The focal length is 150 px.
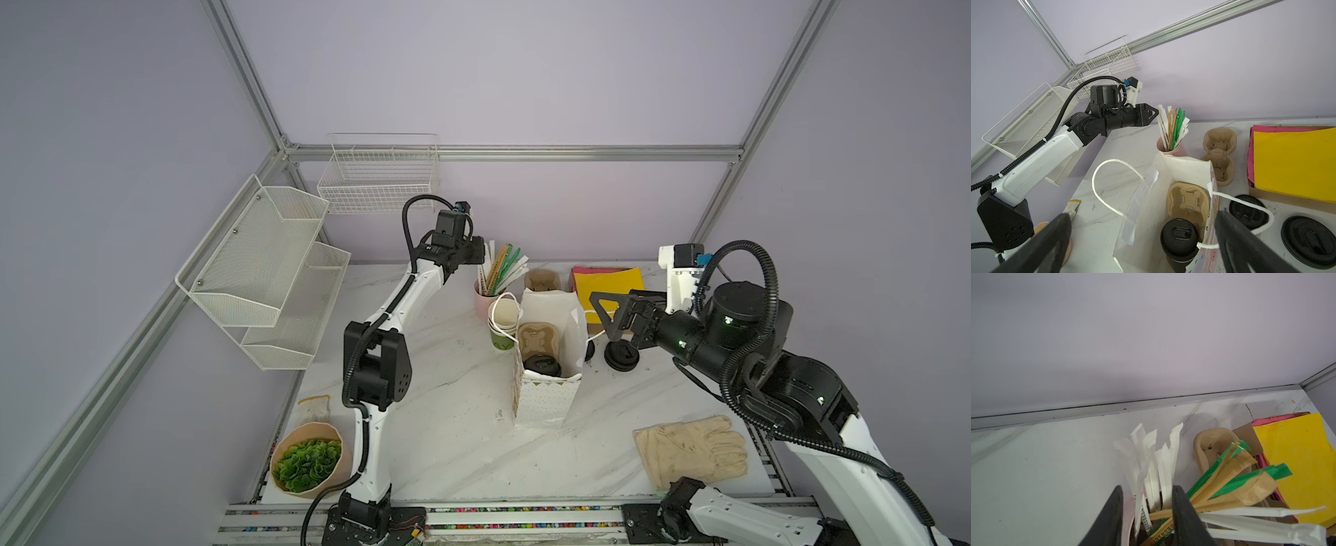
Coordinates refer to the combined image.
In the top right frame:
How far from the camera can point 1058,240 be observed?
0.080 metres

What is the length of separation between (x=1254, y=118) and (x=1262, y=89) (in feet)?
0.420

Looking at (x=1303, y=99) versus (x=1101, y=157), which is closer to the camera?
(x=1303, y=99)

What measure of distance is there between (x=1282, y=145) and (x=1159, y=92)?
473 mm

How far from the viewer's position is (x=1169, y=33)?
50.7cm

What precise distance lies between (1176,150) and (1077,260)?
51.8 cm

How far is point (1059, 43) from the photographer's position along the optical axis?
2.289 feet

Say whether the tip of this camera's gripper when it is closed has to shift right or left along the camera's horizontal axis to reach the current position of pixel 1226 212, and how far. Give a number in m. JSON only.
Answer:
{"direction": "right", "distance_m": 0.050}

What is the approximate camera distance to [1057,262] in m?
0.080

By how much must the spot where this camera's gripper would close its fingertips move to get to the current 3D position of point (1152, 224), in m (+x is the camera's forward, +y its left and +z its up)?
(0.283, -0.005, -0.150)

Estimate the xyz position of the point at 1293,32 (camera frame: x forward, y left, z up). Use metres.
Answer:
(0.425, -0.362, 0.254)

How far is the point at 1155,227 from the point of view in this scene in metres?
0.391

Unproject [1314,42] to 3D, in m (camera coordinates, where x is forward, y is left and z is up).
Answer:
(0.429, -0.415, 0.229)

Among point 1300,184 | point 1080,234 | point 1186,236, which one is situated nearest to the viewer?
point 1186,236

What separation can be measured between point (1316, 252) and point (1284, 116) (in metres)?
0.420

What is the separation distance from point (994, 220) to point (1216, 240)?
0.396 m

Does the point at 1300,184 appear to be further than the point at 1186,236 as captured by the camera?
Yes

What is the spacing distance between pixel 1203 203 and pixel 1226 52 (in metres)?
0.436

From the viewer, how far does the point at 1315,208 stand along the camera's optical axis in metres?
0.408

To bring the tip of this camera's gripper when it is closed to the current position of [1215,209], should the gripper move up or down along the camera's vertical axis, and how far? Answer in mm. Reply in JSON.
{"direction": "down", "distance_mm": 66}

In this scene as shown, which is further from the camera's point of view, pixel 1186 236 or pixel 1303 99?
pixel 1303 99

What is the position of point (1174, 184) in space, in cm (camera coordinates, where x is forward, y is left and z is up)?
(42.1, -5.3, -11.9)

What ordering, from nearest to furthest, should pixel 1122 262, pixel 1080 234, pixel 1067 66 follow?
pixel 1122 262, pixel 1080 234, pixel 1067 66

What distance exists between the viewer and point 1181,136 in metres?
0.512

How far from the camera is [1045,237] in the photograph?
0.229 feet

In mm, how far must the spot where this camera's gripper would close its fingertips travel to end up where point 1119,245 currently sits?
235

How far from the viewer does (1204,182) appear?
0.370 meters
